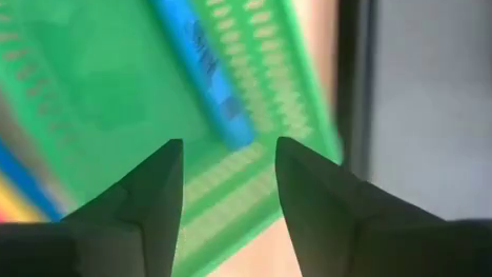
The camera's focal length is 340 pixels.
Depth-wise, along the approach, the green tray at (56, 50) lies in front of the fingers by 2 inches.
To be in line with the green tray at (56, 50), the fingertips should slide 3 inches left.
